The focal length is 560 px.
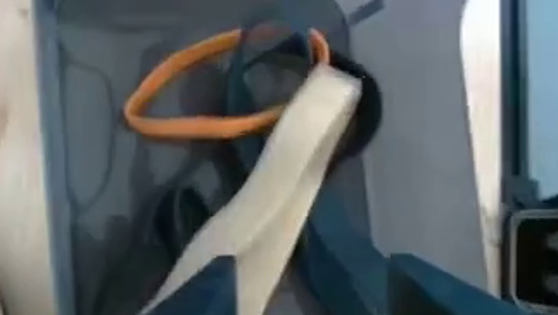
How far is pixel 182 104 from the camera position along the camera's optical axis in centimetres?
20.8

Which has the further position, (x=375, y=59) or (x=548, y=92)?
(x=548, y=92)

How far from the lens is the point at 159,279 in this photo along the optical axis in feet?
0.637

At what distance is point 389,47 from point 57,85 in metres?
0.129

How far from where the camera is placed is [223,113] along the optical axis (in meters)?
0.214

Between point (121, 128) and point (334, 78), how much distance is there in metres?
0.077

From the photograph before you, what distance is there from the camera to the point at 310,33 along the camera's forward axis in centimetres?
22.5

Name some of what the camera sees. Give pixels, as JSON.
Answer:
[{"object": "wide tan band", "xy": [279, 186]}, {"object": "orange band", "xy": [201, 90]}]

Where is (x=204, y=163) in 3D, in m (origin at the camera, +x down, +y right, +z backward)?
(0.002, -0.028, -0.208)

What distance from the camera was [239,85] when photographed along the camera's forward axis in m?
0.206

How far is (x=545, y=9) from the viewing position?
4.965 feet

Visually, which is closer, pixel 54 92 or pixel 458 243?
pixel 54 92

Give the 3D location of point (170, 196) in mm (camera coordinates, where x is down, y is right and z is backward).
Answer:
(14, -39, -199)

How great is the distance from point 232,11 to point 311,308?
0.398 ft

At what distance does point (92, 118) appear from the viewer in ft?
0.636

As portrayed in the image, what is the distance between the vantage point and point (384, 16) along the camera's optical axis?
22.9 centimetres

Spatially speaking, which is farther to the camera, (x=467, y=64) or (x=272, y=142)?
(x=467, y=64)

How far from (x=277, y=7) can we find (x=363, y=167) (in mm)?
75
